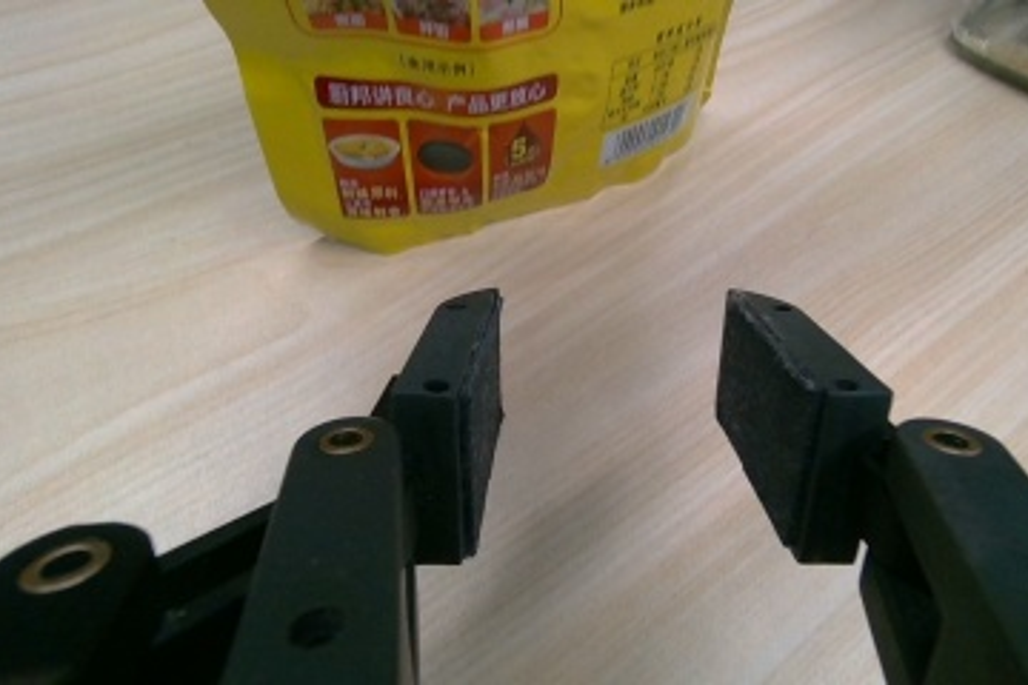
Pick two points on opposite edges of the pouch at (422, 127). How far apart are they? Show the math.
Actual span ≈ 11.9 cm
Edges: (255, 127), (695, 127)
Span in pixels = 695 − 255 = 440 px
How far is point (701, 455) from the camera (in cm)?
14.2
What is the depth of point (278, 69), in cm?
12.5
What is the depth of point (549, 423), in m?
0.144
